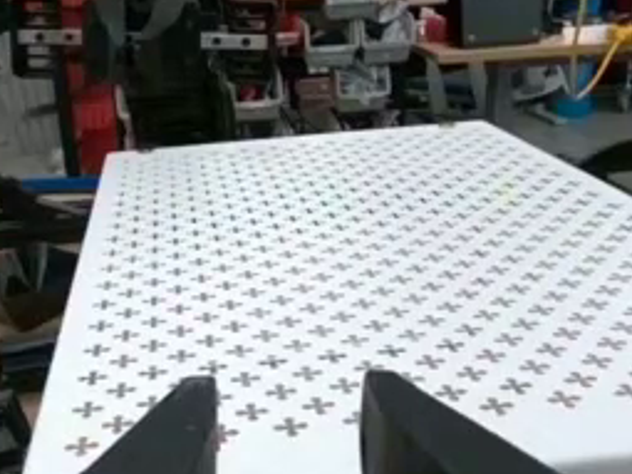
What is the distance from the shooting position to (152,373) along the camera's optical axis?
0.207 metres

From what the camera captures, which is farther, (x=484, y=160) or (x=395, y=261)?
(x=484, y=160)

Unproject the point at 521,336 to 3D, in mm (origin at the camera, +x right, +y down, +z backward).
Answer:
(53, 26, -219)

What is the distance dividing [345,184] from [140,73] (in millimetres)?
196

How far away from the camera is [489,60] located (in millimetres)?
2231

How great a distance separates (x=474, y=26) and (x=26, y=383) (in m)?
1.988

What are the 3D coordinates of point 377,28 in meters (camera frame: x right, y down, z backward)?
(0.158, -0.559, -2.233)

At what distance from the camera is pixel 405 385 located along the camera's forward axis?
0.339ft

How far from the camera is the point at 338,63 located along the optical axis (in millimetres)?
2209

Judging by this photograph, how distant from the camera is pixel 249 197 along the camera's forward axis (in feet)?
1.158

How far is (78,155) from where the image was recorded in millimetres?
2607

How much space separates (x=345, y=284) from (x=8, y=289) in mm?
383

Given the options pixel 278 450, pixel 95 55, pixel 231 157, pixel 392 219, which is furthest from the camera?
pixel 95 55

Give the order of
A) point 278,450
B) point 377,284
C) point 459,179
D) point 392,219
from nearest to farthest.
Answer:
point 278,450 → point 377,284 → point 392,219 → point 459,179

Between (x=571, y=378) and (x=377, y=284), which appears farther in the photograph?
(x=377, y=284)

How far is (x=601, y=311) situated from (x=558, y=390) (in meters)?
0.048

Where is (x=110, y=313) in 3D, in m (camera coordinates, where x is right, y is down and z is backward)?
(-0.064, 0.024, -0.244)

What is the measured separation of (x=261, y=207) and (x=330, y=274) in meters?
0.079

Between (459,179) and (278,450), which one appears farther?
(459,179)

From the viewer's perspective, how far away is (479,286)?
0.828ft

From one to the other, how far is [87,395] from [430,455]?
136mm

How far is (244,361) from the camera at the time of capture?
212 millimetres

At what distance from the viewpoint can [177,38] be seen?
1.711 ft
